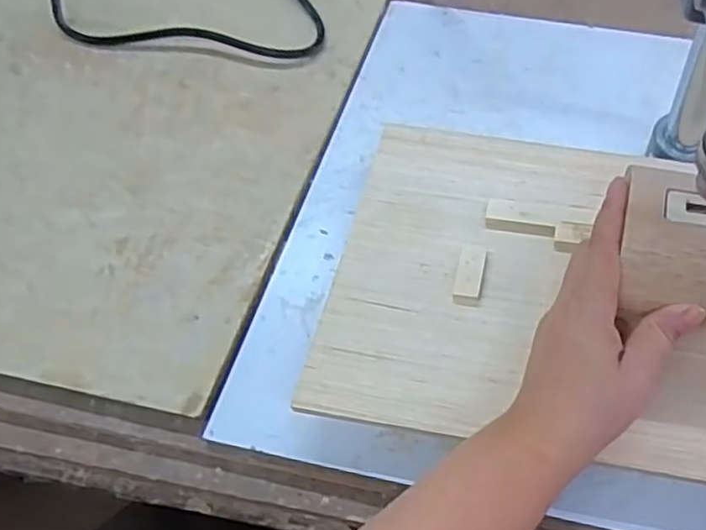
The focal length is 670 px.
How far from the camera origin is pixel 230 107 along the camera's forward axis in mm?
547

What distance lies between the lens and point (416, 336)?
0.39 m

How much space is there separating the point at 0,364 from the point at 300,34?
32.3 cm

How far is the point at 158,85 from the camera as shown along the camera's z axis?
0.57 m

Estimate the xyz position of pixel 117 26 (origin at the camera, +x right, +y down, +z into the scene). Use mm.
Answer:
(-182, -193, 608)

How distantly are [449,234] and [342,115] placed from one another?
6.17 inches

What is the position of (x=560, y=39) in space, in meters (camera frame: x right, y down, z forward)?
(0.174, -0.185, 0.538)

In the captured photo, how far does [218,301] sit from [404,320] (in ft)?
0.42

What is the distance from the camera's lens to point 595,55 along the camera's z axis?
1.704 feet

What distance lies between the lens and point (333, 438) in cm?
39.8

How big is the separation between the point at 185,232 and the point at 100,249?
0.06 meters

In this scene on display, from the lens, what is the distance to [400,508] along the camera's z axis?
29.3cm

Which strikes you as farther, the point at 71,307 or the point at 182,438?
the point at 71,307

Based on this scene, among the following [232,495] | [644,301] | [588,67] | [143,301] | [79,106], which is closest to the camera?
[644,301]

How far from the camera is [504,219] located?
0.41 metres

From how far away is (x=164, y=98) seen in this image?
559 millimetres

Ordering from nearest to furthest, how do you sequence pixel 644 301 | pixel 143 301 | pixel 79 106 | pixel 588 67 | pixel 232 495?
pixel 644 301
pixel 232 495
pixel 143 301
pixel 588 67
pixel 79 106

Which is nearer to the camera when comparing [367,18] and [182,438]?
[182,438]

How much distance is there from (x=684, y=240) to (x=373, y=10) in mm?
376

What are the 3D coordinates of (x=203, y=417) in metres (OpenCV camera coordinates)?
(-0.084, 0.092, 0.416)

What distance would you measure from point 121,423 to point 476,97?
338 millimetres

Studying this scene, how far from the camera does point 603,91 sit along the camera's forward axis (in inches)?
19.63
